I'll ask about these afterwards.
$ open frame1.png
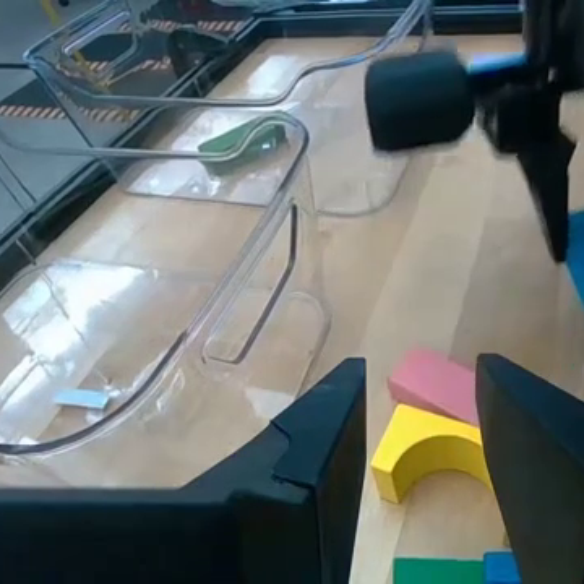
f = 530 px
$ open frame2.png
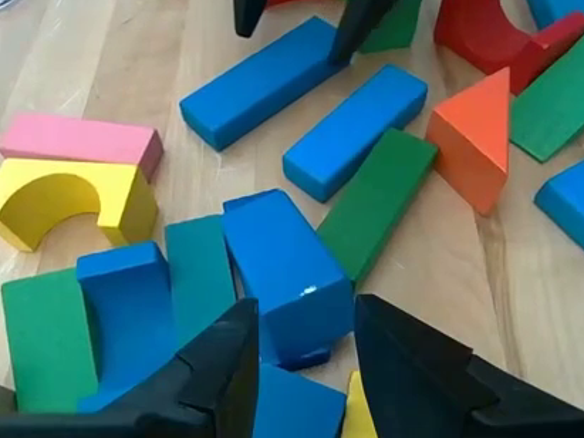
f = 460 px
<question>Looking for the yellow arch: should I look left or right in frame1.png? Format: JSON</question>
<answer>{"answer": "right"}</answer>
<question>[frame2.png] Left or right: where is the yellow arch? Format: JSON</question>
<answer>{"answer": "left"}</answer>
